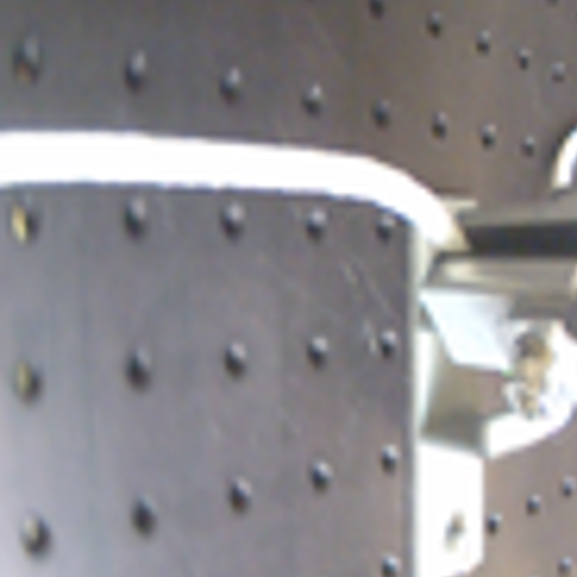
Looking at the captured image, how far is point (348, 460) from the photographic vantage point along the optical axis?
16.9 centimetres

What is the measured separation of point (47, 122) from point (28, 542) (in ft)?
0.207

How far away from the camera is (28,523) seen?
4.77 inches

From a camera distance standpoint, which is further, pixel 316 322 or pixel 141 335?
pixel 316 322

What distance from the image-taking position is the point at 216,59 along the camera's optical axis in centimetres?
14.9

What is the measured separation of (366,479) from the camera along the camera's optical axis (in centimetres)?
17.3

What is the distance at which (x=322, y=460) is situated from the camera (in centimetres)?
16.4

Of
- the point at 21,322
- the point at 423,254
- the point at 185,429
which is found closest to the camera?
the point at 21,322

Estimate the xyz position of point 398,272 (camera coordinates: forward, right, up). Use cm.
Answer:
(18.1, 3.0, 0.3)

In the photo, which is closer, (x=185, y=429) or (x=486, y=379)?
(x=185, y=429)

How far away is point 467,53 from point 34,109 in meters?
0.137

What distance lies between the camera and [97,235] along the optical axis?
0.131m

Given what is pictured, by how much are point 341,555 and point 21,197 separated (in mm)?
104

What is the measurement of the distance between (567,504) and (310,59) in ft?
0.534

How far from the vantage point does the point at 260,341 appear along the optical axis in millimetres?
154

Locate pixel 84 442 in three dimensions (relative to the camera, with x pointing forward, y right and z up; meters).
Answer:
(0.129, -0.042, -0.023)

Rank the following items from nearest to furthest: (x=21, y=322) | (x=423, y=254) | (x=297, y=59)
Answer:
(x=21, y=322) < (x=297, y=59) < (x=423, y=254)

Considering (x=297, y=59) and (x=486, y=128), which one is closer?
(x=297, y=59)

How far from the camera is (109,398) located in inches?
5.21

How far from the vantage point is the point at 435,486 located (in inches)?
7.38

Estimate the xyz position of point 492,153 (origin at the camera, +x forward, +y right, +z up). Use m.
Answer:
(0.207, 0.067, 0.033)

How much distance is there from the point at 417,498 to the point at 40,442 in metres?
0.107
